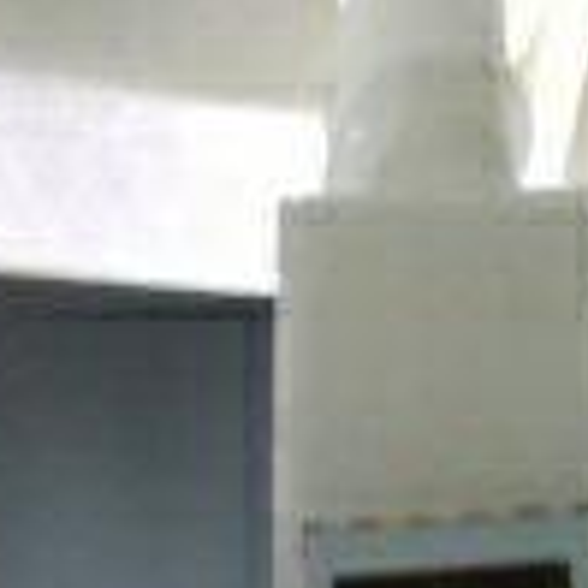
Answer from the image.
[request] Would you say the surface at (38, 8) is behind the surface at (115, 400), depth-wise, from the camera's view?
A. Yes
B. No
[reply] B. No
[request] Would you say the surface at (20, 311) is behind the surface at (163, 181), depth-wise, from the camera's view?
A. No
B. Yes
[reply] B. Yes
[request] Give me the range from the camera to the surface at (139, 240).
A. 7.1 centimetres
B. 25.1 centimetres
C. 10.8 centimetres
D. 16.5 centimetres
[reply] D. 16.5 centimetres
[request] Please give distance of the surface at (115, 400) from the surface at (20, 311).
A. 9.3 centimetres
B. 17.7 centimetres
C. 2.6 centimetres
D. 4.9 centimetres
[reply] C. 2.6 centimetres
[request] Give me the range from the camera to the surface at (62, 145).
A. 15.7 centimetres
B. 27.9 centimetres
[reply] A. 15.7 centimetres
